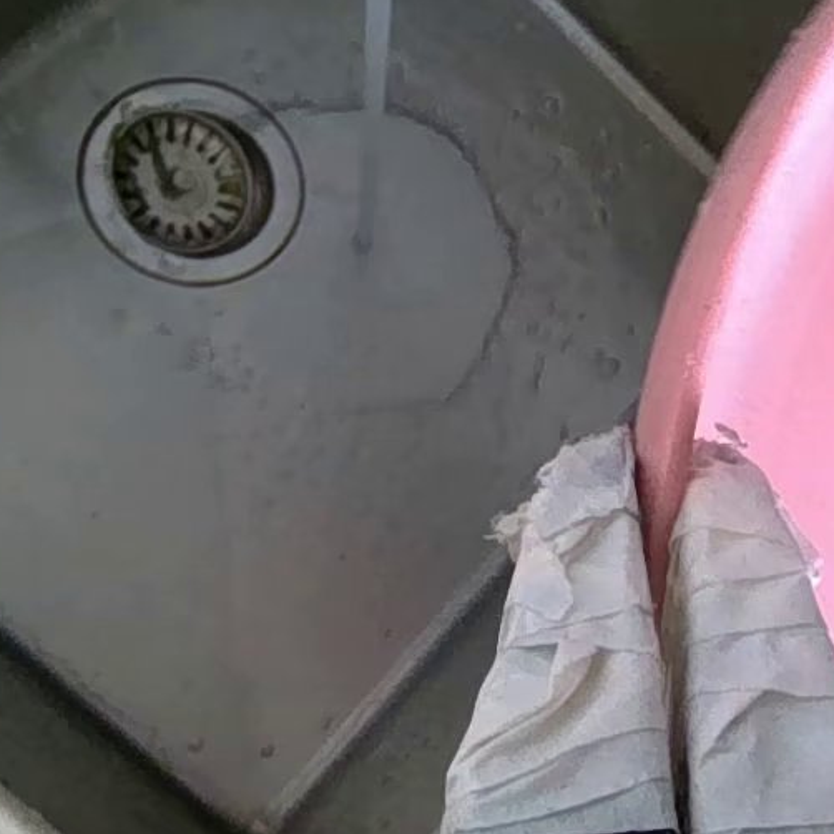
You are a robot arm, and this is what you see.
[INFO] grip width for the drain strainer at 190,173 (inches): 4.6
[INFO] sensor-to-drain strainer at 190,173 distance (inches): 23.5
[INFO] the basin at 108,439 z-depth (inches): 22.2
